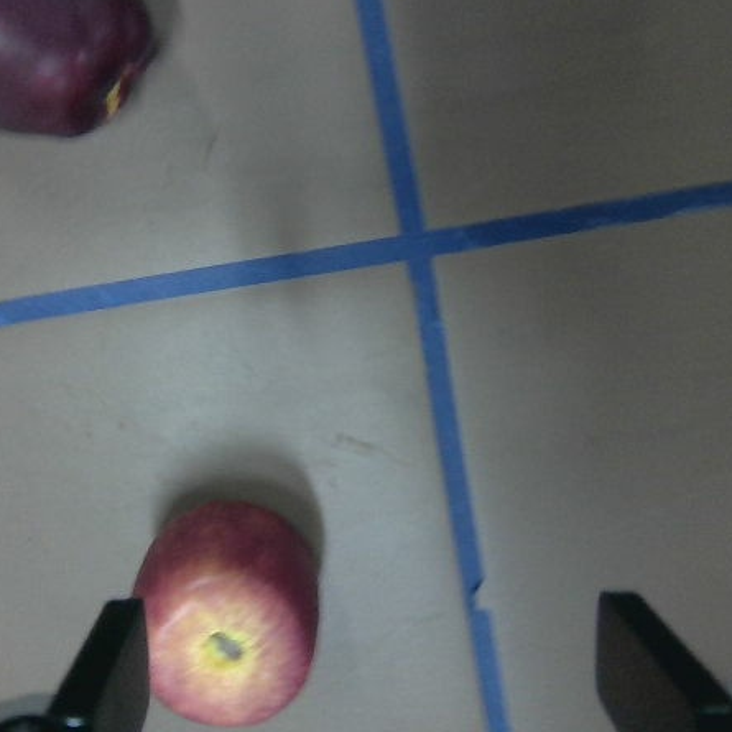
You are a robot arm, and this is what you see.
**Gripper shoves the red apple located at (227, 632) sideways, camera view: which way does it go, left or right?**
Left

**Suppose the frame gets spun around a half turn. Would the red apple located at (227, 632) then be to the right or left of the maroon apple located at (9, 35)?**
Left

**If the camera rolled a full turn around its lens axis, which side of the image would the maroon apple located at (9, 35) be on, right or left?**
Left

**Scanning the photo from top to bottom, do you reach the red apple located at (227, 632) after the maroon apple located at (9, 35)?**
Yes

